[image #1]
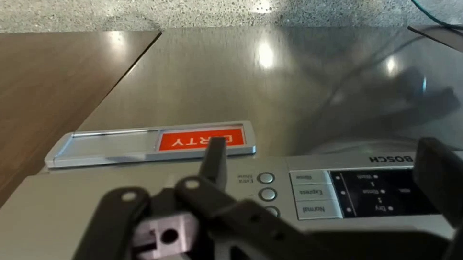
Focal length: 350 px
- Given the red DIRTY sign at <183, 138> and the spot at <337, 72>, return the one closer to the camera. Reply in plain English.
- The red DIRTY sign at <183, 138> sits closer.
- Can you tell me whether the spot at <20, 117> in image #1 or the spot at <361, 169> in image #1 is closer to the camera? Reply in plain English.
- I'd say the spot at <361, 169> in image #1.
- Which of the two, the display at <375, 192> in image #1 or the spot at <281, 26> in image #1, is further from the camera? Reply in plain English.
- The spot at <281, 26> in image #1 is further.
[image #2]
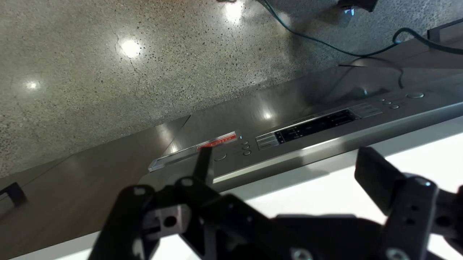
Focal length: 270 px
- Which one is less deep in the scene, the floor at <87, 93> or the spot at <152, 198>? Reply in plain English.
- The nearer one is the spot at <152, 198>.
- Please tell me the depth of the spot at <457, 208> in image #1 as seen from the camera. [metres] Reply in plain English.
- About 0.125m.
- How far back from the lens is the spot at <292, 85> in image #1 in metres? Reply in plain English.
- Roughly 0.473m from the viewpoint.
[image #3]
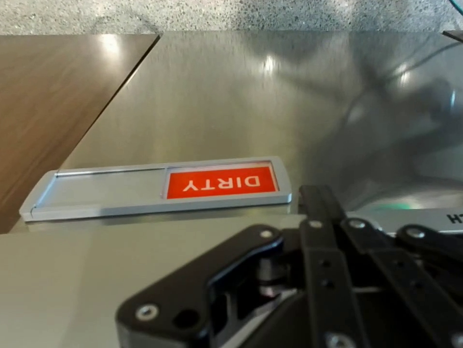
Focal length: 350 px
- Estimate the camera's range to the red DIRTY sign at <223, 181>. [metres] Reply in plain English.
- Approximately 0.251m.
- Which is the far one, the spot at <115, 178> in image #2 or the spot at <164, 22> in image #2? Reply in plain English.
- That would be the spot at <164, 22> in image #2.
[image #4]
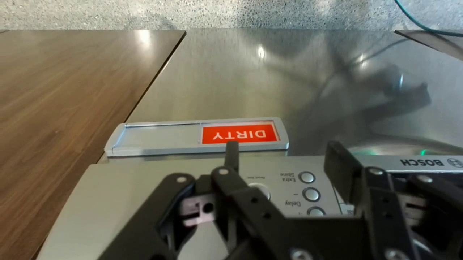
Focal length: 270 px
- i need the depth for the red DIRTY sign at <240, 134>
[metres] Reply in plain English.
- 0.269m or so.
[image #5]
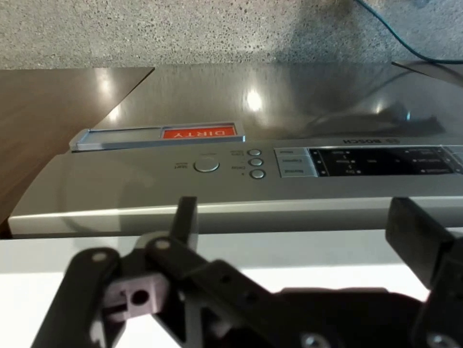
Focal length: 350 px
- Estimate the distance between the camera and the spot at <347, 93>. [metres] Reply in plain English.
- I'd estimate 0.593m.
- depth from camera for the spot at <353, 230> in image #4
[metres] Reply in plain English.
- 0.089m.
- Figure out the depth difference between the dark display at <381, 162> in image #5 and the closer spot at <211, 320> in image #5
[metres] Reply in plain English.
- 0.200m behind.
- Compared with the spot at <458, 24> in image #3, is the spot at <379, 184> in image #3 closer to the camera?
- yes
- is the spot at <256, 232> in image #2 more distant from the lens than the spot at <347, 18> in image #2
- no
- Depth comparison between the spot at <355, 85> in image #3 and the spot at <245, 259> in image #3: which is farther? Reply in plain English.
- The spot at <355, 85> in image #3 is more distant.
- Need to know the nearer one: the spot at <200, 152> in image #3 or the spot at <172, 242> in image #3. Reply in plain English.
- The spot at <172, 242> in image #3 is the nearer one.
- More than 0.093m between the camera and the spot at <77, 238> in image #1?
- yes
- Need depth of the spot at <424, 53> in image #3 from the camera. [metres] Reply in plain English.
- The spot at <424, 53> in image #3 sits about 0.598m away.
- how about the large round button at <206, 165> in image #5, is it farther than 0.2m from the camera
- yes
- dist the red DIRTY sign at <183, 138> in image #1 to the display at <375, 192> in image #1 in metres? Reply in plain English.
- Looks like 0.171m.
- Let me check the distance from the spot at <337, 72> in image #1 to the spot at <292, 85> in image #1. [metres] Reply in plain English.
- ~0.095m
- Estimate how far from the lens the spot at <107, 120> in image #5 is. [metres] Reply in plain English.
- Close to 0.456m.
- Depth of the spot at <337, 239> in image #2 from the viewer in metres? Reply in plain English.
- Close to 0.085m.
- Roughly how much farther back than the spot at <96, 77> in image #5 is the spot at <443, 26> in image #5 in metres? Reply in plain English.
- The spot at <443, 26> in image #5 sits 0.213m further back.
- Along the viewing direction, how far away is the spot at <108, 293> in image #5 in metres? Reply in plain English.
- 0.095m.
